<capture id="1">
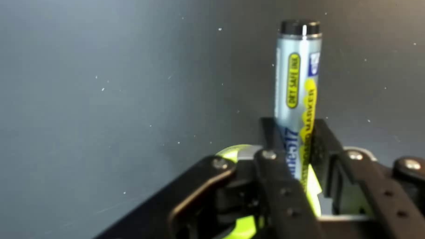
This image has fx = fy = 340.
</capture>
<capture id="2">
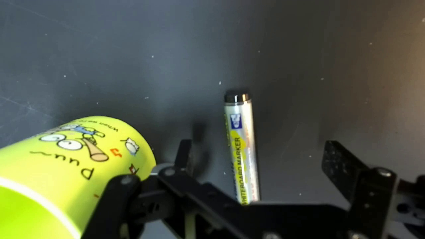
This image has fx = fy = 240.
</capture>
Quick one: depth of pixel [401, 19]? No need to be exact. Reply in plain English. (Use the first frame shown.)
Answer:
Around 307 mm.
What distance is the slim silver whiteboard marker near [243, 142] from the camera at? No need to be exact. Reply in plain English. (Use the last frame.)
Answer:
About 165 mm.
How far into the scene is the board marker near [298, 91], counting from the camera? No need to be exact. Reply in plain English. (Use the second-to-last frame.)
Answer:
155 mm, roughly.
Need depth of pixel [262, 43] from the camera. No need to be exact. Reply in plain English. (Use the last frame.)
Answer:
It's about 163 mm away.
